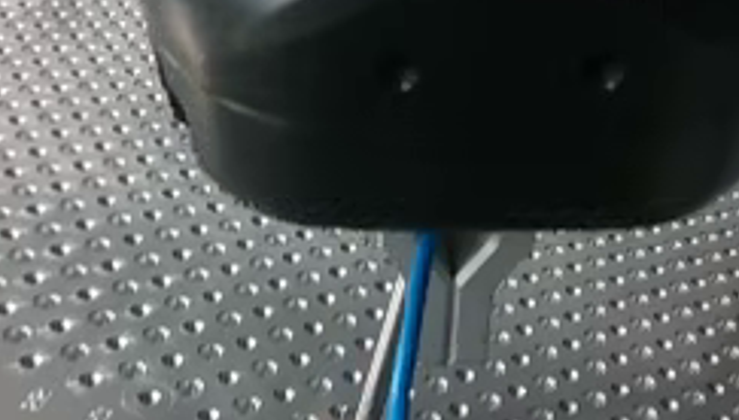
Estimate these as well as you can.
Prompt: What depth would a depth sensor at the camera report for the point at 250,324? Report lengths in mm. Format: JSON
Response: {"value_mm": 338}

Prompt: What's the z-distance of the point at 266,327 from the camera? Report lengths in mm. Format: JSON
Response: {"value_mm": 339}

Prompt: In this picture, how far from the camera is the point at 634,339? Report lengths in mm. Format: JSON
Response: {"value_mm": 385}

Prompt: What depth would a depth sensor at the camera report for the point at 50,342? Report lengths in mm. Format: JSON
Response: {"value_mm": 307}

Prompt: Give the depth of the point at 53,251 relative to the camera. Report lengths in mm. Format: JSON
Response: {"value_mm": 353}

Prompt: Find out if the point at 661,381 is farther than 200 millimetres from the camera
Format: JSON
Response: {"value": true}

